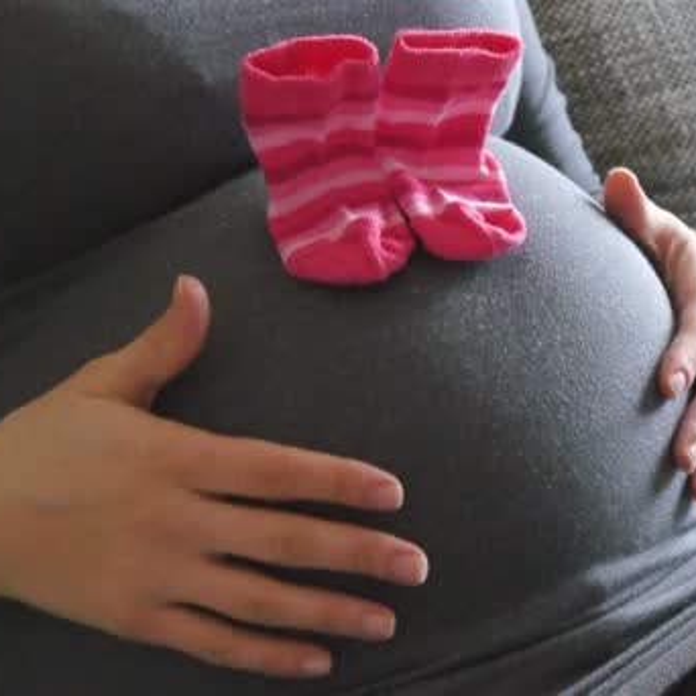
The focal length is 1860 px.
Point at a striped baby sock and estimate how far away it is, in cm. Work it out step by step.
Pixel: (324, 159)
Endpoints: (296, 39), (353, 283)
Size in the image = √((353 − 296)² + (283 − 39)²) = 251 px
True size ≈ 9.0 cm
Depth = focal length × true size / size in the image = 1860 × 9.0 / 251 = 66.7 cm
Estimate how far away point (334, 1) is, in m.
0.727
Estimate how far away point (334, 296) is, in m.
0.661
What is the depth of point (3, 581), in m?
0.646
